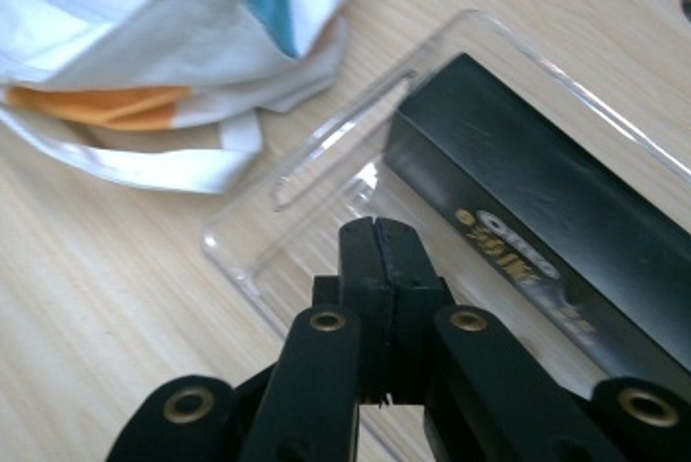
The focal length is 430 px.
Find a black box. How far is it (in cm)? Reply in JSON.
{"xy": [648, 299], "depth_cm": 16.5}
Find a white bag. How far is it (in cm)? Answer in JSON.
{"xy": [148, 59], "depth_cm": 19.2}
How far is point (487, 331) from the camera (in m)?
0.069
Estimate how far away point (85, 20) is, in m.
0.255
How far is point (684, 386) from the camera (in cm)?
16.6
